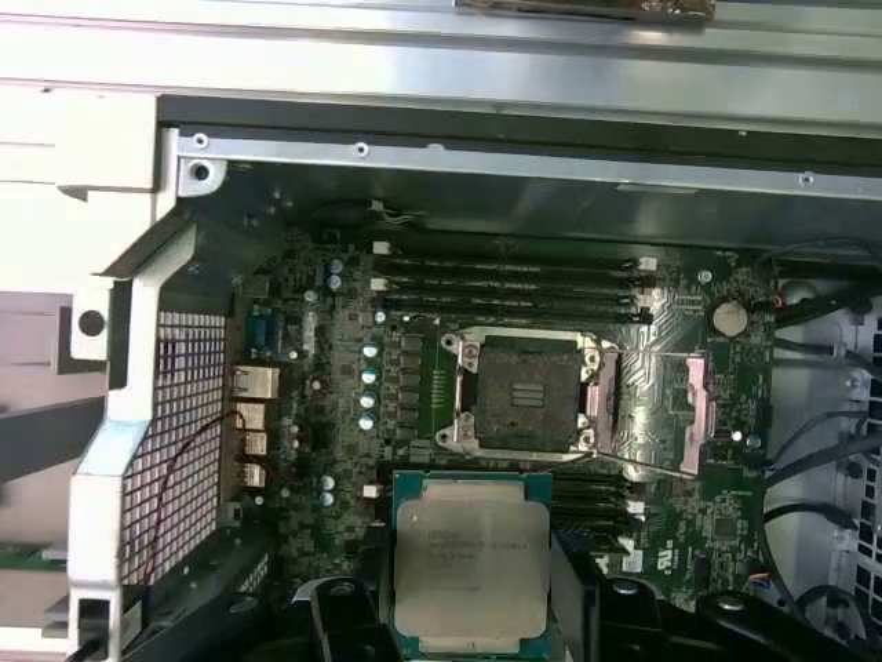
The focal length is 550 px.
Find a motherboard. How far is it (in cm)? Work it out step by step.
Pixel: (601, 366)
Edge pixels: (236, 397), (767, 431)
Size in the image = sqrt((767 - 236)^2 + (431 - 397)^2) = 532 px
Physical size: about 30.6 cm
Distance from the camera = focal length * physical size / size in the image = 550 * 30.6 / 532 = 31.6 cm
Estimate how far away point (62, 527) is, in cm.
33.4
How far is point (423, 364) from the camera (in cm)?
32.0
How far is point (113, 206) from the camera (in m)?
0.17
